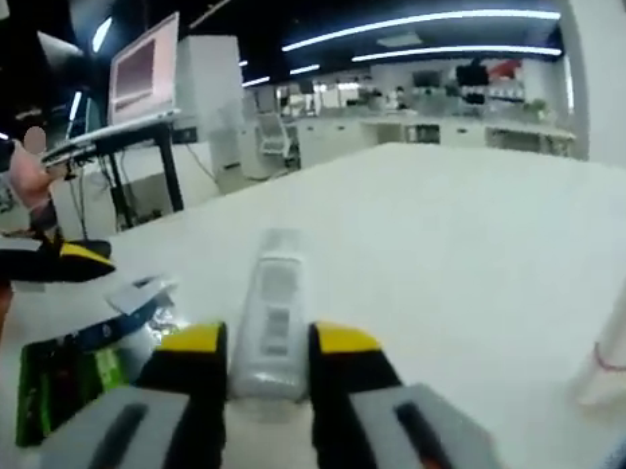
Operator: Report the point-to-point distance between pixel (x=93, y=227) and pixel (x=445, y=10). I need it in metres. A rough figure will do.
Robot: About 5.1 meters.
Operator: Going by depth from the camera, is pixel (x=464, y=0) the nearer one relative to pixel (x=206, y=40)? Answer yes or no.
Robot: Yes.
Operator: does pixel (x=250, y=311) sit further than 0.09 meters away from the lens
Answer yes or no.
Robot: Yes.
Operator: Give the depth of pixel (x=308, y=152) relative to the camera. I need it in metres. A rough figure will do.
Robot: About 3.0 meters.
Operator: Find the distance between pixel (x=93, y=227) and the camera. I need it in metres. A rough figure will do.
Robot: About 1.4 meters.
